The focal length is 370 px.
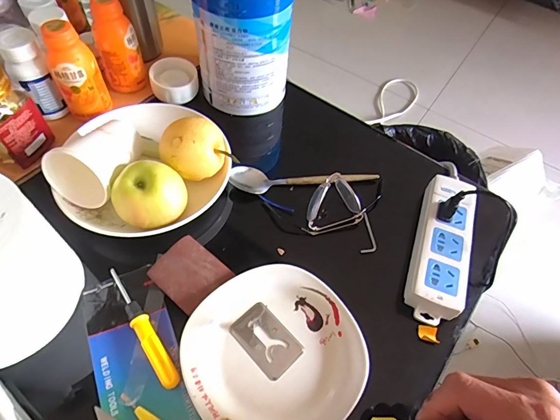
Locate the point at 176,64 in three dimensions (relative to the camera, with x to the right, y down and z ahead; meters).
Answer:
(-0.148, -0.208, 0.529)

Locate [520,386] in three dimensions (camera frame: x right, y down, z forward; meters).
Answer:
(0.155, 0.114, 0.239)

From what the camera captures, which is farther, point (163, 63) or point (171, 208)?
point (163, 63)

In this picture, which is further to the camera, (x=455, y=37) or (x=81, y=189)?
(x=455, y=37)

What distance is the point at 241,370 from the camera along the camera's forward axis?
345 millimetres

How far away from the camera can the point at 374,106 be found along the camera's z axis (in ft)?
3.74

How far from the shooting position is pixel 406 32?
136.7 centimetres

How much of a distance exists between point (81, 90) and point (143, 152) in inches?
4.17

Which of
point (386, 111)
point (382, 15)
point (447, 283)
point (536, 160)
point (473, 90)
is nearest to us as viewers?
point (447, 283)

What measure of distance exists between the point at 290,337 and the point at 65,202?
0.935 ft

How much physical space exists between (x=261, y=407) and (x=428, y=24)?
1469 mm

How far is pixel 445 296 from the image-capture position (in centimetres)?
37.5

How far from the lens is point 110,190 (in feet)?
1.27

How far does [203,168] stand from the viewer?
1.376 feet

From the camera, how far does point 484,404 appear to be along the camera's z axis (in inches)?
9.09

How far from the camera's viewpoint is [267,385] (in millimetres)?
340

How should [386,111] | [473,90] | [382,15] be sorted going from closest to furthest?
[386,111] → [382,15] → [473,90]

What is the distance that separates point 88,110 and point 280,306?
35.6 cm

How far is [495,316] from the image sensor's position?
2.769ft

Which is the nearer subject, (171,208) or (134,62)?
(171,208)

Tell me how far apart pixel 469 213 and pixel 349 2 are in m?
1.20

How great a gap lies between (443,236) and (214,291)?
0.26m

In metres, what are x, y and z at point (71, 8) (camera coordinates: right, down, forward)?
(-0.321, -0.312, 0.570)
